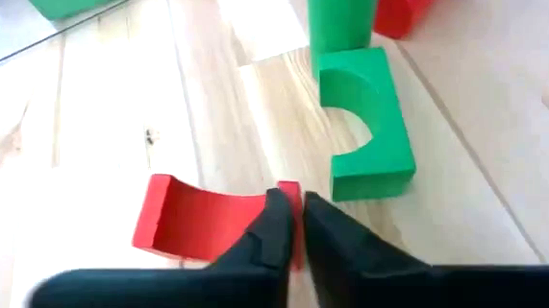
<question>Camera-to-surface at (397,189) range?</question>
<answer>11.3 centimeters</answer>
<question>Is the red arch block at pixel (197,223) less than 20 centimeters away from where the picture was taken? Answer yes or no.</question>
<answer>yes</answer>
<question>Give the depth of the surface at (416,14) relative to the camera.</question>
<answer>14.8 centimeters</answer>
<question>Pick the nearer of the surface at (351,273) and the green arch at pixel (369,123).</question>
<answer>the surface at (351,273)</answer>
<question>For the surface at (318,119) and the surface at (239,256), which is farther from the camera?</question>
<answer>the surface at (318,119)</answer>
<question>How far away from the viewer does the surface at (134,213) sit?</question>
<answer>13.1 centimeters</answer>
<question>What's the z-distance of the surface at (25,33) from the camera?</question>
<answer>18.4 centimeters</answer>
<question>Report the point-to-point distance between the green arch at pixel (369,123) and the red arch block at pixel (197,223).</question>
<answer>7.9 centimeters</answer>
